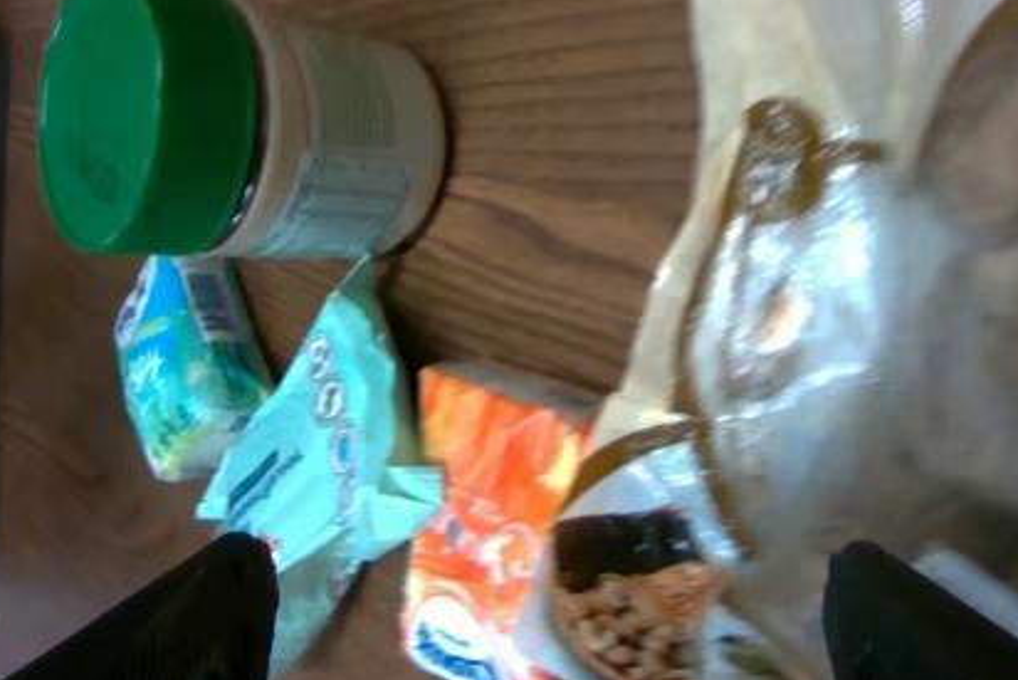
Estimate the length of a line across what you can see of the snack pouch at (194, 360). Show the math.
Physical size: about 4.8 cm
Opposite edges: (124, 384), (255, 340)
Size in pixels = sqrt((255 - 124)^2 + (384 - 340)^2) = 138 px
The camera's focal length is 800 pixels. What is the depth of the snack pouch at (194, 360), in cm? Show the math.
Depth = focal length * physical size / size in pixels = 800 * 4.8 / 138 = 27.8 cm
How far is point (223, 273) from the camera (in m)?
0.290
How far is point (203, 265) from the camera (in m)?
0.286
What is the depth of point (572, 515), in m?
0.172
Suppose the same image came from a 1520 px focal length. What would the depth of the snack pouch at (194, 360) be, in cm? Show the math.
Depth = focal length * physical size / size in pixels = 1520 * 4.8 / 138 = 52.9 cm
